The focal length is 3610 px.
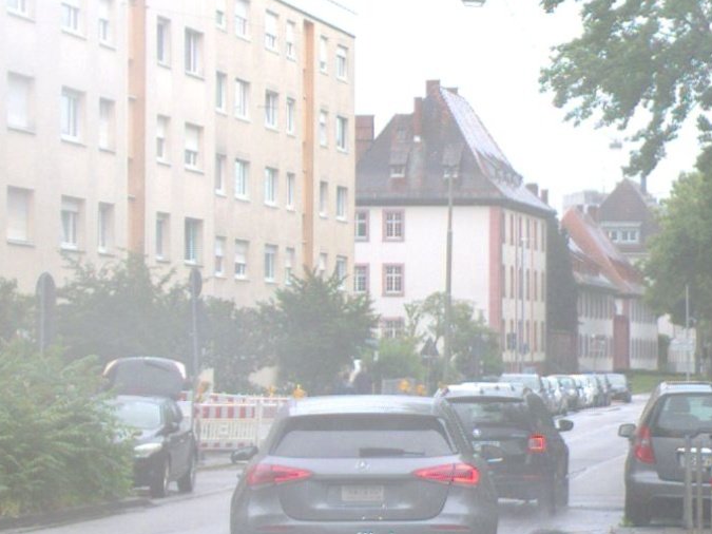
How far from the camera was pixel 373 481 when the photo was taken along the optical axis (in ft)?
75.8

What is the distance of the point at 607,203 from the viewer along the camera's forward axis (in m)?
23.0

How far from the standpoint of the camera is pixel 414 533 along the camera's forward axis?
22.9m

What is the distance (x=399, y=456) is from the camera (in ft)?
75.5

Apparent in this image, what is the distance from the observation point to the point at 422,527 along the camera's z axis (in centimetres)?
2281

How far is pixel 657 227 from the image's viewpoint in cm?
2304

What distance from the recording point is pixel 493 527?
2301 centimetres

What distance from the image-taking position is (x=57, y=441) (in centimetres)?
4464

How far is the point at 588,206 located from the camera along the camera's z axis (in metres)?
23.0
